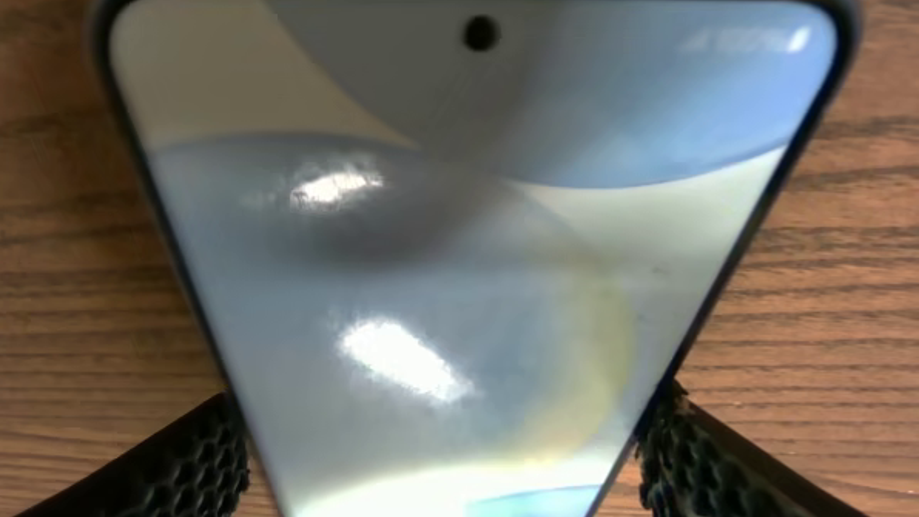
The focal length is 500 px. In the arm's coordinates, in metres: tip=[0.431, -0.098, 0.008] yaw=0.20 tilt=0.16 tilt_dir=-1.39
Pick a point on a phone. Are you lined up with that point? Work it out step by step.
Phone: pixel (464, 158)
Spot straight below the gripper: (422, 420)
Error right in the picture ≈ 0.005 m
Error up in the picture ≈ 0.055 m
Picture right, in the arm's axes = (cos(yaw), sin(yaw)) = (cos(0.20), sin(0.20)) = (0.980, 0.199)
Picture up, in the arm's axes = (-sin(yaw), cos(yaw)) = (-0.199, 0.980)
Move = error right * picture right + error up * picture up = 0.005 * (0.980, 0.199) + 0.055 * (-0.199, 0.980) = (-0.006, 0.055) m
Target = tip + move = (0.431, -0.098) + (-0.006, 0.055) = (0.425, -0.043) m
Distance to move = sqrt((-0.006)^2 + 0.055^2) = 0.055 m
Lined up (within 0.02 m)? 0.055 >= 0.02, so no
